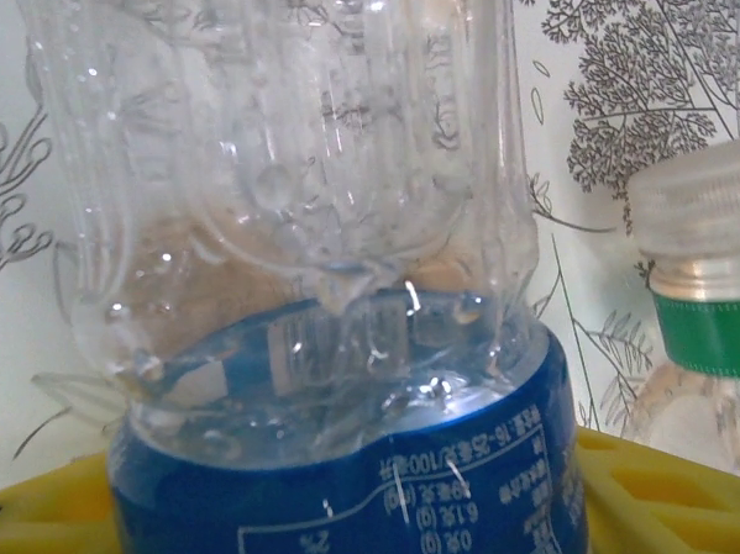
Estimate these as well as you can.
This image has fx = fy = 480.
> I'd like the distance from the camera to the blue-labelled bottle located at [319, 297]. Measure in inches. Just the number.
4.0
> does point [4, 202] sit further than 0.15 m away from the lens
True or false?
false
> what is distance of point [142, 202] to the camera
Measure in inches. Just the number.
3.6
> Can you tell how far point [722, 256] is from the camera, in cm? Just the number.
10.0
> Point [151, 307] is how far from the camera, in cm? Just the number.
9.3
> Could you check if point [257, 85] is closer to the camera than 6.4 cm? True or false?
false
